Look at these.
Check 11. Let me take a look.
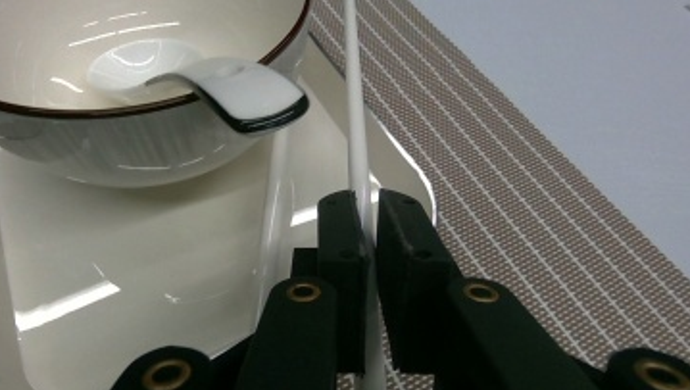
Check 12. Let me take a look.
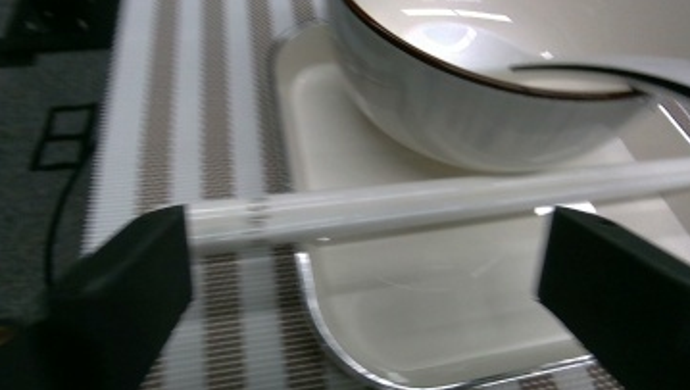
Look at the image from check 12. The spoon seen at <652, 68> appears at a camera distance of 94 mm.
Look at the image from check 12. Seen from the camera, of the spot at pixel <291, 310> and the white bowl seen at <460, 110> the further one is the spot at pixel <291, 310>.
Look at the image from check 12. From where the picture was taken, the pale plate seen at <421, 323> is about 131 mm away.
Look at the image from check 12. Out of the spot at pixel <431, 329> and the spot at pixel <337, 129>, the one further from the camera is the spot at pixel <337, 129>.
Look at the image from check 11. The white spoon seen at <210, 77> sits 91 mm from the camera.
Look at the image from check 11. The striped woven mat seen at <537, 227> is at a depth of 176 mm.
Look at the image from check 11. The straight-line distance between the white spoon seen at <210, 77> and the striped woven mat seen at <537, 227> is 144 mm.
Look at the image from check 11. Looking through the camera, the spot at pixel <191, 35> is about 173 mm away.
